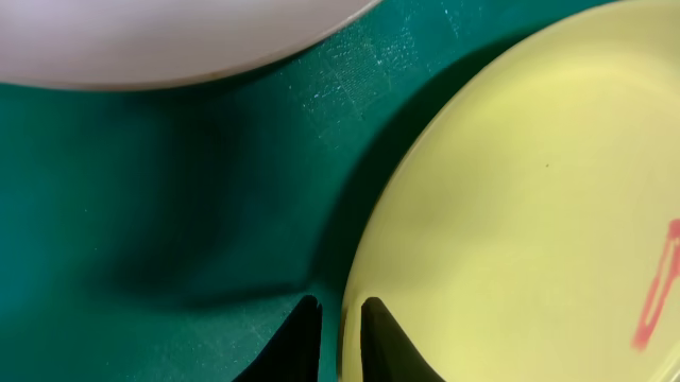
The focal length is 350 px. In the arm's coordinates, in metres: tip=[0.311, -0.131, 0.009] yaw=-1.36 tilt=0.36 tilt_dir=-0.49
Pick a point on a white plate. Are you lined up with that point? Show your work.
White plate: pixel (79, 44)
Where the gripper would land: (330, 295)
Offset right in the image ≈ -0.056 m
Offset up in the image ≈ 0.068 m
Image right, in the arm's axes = (cos(yaw), sin(yaw)) = (cos(-1.36), sin(-1.36)) = (0.209, -0.978)
Image up, in the arm's axes = (-sin(yaw), cos(yaw)) = (0.978, 0.209)
Move = offset right × image right + offset up × image up = -0.056 × (0.209, -0.978) + 0.068 × (0.978, 0.209) = (0.055, 0.069) m
Goal = tip + move = (0.311, -0.131) + (0.055, 0.069) = (0.366, -0.062) m
Length of the move = √(0.055² + 0.069²) = 0.088 m
Lined up (within 0.02 m)? 0.088 ≥ 0.02, so no
